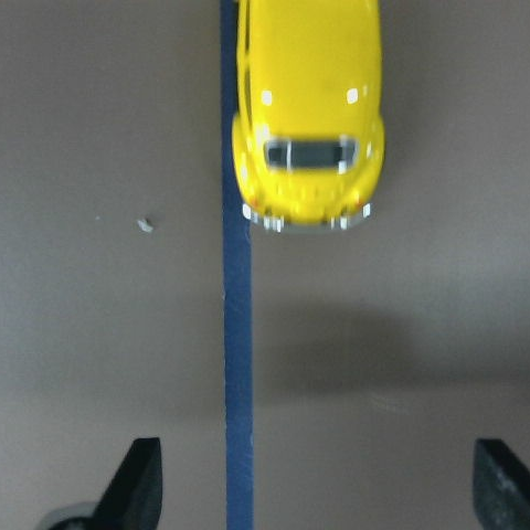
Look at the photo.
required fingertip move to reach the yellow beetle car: Left 0.4 cm / up 9.7 cm / back 1.4 cm.
